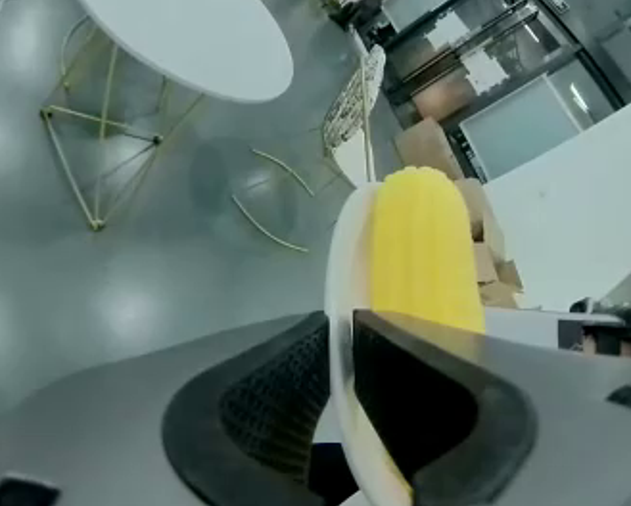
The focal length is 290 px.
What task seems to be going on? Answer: The gripper is holding the edge of a pale dish or plate with a yellow item in or behind it.
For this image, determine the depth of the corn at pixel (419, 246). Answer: about 12.4 cm
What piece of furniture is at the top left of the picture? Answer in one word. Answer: Table
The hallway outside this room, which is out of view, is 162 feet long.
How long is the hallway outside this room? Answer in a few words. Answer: 162 feet long
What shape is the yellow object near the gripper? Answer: It is a long shape with a rounded top end.
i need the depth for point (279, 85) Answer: about 49.6 cm
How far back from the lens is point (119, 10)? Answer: about 26.1 cm
